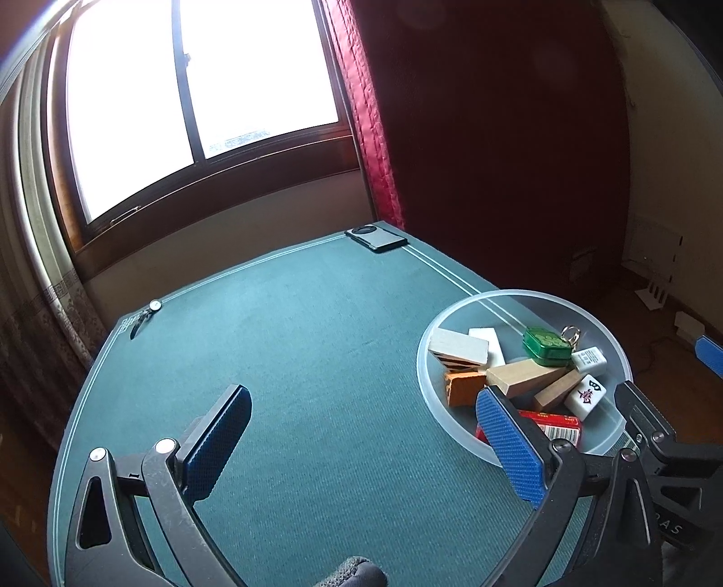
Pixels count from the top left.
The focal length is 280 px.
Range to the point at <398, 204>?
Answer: 604 millimeters
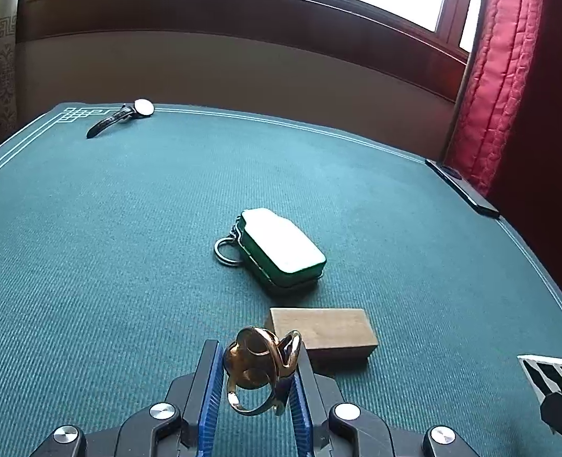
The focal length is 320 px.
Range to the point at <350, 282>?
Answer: 225 millimeters
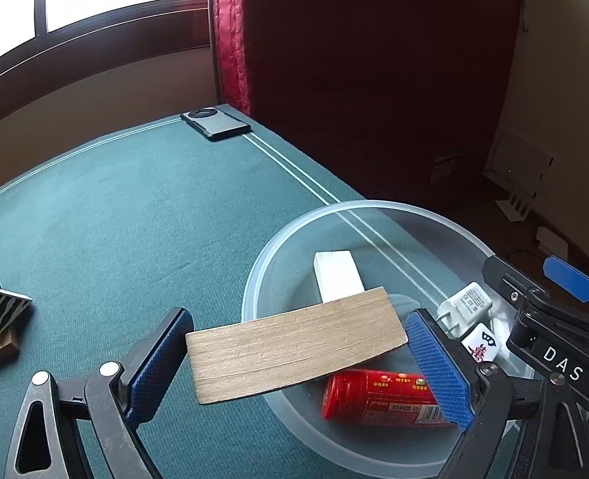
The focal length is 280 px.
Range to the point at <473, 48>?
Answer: 766 millimeters
